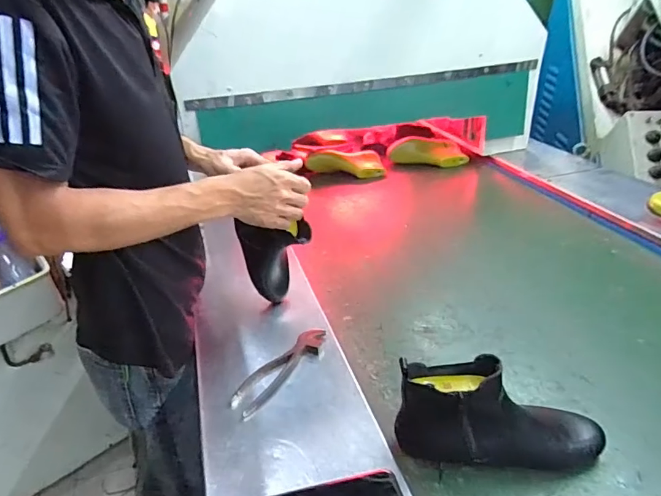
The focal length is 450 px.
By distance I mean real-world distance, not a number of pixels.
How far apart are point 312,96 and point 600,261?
2.814 feet

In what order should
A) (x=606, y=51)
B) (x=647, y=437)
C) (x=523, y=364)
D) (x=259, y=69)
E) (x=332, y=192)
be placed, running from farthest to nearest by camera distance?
(x=606, y=51) > (x=332, y=192) > (x=259, y=69) > (x=523, y=364) > (x=647, y=437)

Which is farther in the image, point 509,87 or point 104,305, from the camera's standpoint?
point 509,87

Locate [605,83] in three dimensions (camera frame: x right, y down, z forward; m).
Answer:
(1.046, -0.629, 1.821)

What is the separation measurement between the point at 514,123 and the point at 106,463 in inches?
66.00

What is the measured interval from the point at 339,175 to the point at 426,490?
1090 millimetres

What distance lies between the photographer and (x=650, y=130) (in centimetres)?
152.1

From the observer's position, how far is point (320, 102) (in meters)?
1.35

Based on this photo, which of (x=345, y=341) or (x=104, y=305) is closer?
(x=104, y=305)

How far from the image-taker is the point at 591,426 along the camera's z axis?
1.976 ft

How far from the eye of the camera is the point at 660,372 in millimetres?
745

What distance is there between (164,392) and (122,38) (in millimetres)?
528

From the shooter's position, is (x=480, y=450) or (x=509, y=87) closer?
(x=480, y=450)

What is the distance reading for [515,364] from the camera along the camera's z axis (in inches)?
29.76

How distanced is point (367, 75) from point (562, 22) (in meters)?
1.29

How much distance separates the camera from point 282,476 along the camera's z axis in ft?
1.81

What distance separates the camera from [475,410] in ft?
1.77

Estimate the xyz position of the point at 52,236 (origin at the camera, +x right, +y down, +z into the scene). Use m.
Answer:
(-0.326, -0.013, 0.504)

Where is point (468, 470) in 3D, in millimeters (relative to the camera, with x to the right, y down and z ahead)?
(172, 280, 584)

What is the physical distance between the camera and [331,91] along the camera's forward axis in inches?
52.91

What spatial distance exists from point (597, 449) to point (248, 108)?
1.08 metres

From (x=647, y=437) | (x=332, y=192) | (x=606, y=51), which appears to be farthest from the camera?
(x=606, y=51)

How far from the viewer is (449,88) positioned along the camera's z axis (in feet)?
4.56
